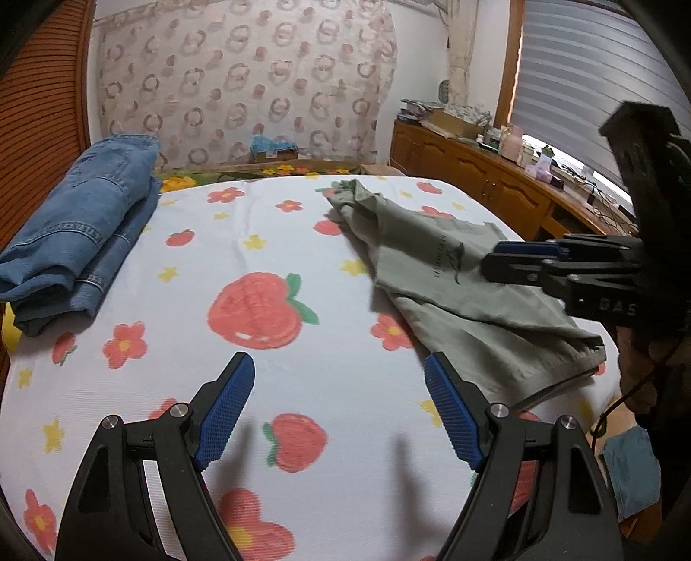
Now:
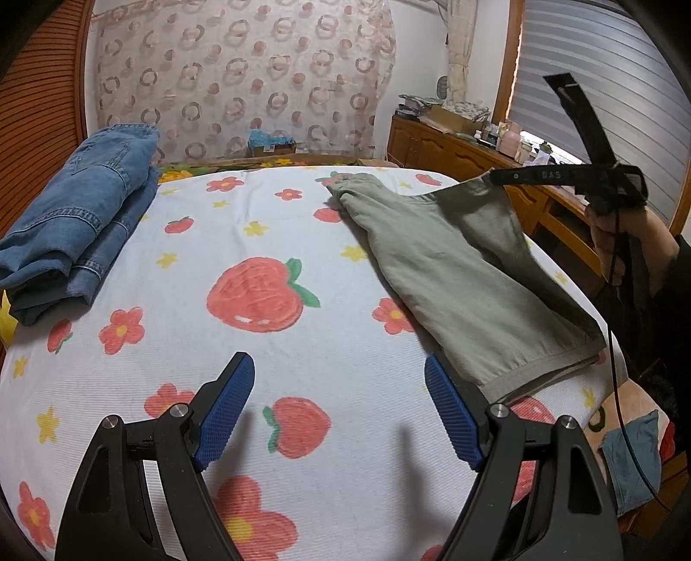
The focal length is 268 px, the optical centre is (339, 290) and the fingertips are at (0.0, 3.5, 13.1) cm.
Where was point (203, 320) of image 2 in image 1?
[204, 336]
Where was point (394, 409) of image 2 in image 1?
[390, 424]
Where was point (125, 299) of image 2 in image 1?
[127, 314]
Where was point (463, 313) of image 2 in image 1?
[462, 329]
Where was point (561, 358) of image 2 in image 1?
[559, 371]
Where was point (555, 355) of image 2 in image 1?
[554, 369]
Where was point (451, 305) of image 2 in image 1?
[450, 320]
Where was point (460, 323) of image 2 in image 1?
[458, 339]
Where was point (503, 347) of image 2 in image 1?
[501, 363]
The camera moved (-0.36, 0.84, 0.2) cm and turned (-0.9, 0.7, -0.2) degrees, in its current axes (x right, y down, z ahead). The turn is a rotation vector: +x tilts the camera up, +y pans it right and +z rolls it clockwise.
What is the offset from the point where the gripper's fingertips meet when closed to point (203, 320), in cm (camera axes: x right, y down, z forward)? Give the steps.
Same point in image 1: (204, 336)
Lens distortion: too large to triangulate
Depth by eye ≈ 16.5 cm
Right of the camera ≈ -9.2 cm
Down from the camera ≈ 2.0 cm
Offset = (right, down, depth) - fingertips = (-9.2, 2.0, 16.5) - (0.0, 3.5, 13.1) = (-9.2, -1.5, 3.4) cm
Between the fingers? no
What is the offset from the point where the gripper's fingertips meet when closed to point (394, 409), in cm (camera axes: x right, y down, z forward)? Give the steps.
Same point in image 1: (390, 424)
Lens distortion: too large to triangulate
Depth by eye ≈ 13.8 cm
Right of the camera ≈ 3.1 cm
Down from the camera ≈ 6.7 cm
Offset = (right, down, depth) - fingertips = (3.1, 6.7, 13.8) - (0.0, 3.5, 13.1) = (3.1, 3.2, 0.7) cm
Between the fingers? no
